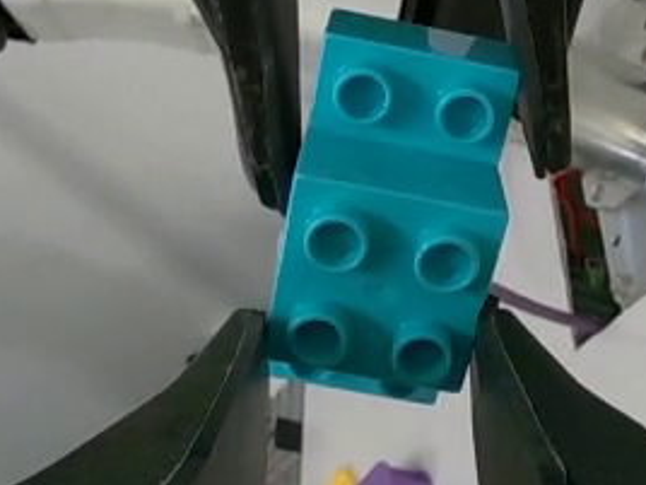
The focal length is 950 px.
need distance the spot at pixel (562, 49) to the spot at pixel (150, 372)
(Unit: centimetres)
Approx. 132.2 centimetres

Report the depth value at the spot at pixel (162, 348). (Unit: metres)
Approx. 1.371 metres

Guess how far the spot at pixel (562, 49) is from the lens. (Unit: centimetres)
Approx. 14.5 centimetres

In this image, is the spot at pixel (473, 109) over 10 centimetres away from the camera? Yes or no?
Yes

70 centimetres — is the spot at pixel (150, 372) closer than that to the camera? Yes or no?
No

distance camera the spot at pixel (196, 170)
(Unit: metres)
Approx. 1.111 metres

